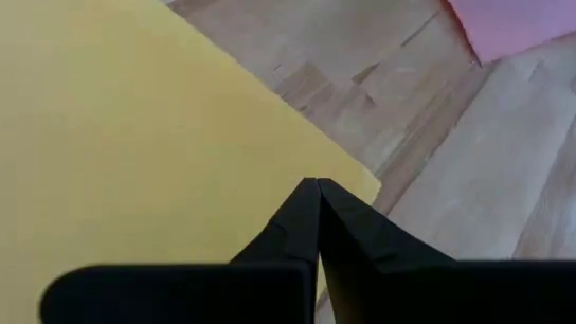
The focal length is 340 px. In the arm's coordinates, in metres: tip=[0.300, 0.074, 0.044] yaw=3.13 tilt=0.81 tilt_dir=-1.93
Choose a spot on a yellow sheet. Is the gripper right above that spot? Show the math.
Yellow sheet: at (131, 155)
Where the gripper would land: (278, 221)
Offset right in the image ~ -0.063 m
Offset up in the image ~ 0.022 m
Image right, in the arm's axes = (cos(yaw), sin(yaw)) = (cos(3.13), sin(3.13)) = (-1.000, 0.012)
Image up, in the arm's axes = (-sin(yaw), cos(yaw)) = (-0.012, -1.000)
Move = offset right * image right + offset up * image up = -0.063 * (-1.000, 0.012) + 0.022 * (-0.012, -1.000) = (0.063, -0.023) m
New position = tip + move = (0.300, 0.074) + (0.063, -0.023) = (0.363, 0.051) m
Length of the move = sqrt(0.063**2 + (-0.023)**2) = 0.067 m
Lined up (within 0.02 m)? 0.067 >= 0.02, so no
